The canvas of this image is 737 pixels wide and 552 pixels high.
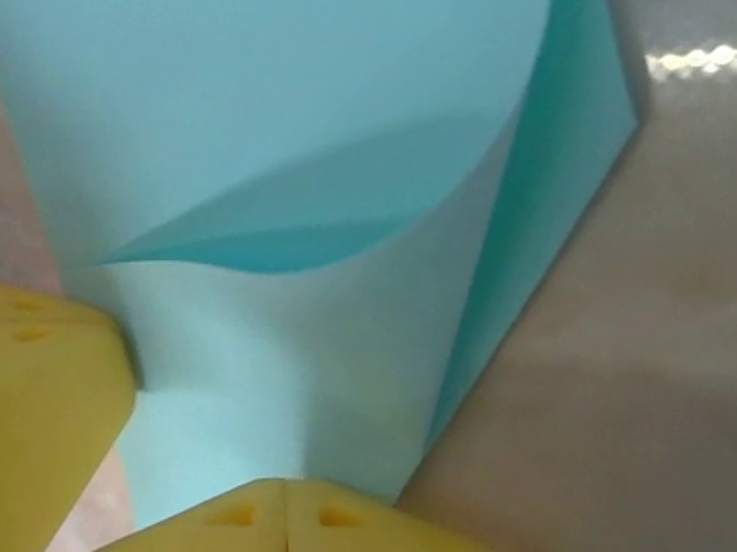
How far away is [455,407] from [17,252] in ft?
0.27

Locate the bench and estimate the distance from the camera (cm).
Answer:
(730,348), 6.7 cm

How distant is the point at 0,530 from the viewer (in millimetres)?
84

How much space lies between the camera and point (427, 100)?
7.4 cm

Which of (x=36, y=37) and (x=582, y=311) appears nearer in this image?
(x=582, y=311)

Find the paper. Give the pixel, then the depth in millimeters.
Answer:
(252, 13), 81 millimeters

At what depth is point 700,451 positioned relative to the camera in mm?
71

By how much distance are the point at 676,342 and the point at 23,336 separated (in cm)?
7.8

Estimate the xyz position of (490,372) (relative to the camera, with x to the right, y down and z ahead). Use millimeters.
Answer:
(13, 10, 80)

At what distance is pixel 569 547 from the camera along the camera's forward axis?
0.08 m

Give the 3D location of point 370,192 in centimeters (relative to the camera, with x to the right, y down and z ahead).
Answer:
(0.0, -0.9, 8.1)

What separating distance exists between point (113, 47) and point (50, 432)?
0.05 m

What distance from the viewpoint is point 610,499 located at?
7.7 centimetres

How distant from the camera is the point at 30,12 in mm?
101

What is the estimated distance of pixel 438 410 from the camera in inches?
3.32

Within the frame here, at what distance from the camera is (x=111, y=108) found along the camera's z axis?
0.10 m

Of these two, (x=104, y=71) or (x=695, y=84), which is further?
(x=104, y=71)

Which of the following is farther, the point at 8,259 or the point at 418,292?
the point at 8,259
